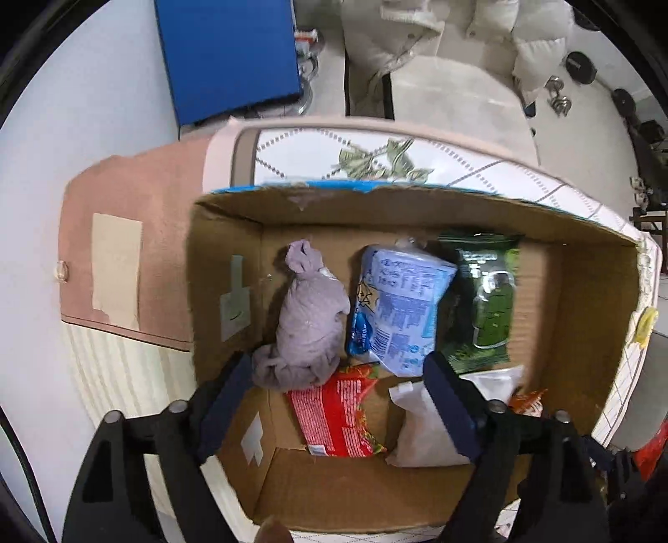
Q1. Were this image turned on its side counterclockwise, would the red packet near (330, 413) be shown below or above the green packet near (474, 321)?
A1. below

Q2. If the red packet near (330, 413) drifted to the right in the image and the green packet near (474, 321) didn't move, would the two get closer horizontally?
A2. yes

